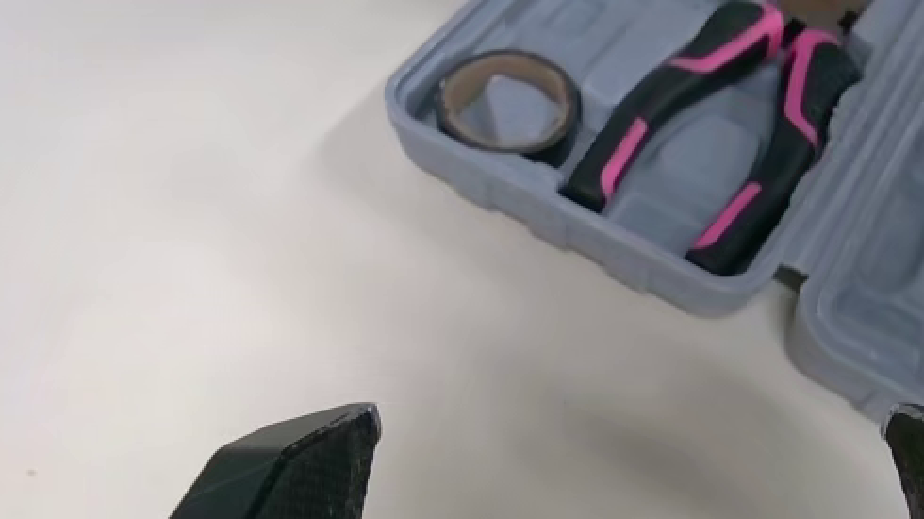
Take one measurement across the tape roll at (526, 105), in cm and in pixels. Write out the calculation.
Physical span ≈ 4.3 cm
Endpoints: (440, 86), (580, 117)
Span in the image = sqrt((580 - 440)^2 + (117 - 86)^2) = 143 px
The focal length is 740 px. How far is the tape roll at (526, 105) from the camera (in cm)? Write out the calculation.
Depth = focal length * physical span / span in the image = 740 * 4.3 / 143 = 22.3 cm
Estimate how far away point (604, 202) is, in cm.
20.5
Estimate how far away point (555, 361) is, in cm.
19.4
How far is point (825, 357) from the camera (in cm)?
18.1
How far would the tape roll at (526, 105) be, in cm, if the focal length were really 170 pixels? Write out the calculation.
Depth = focal length * physical span / span in the image = 170 * 4.3 / 143 = 5.1 cm
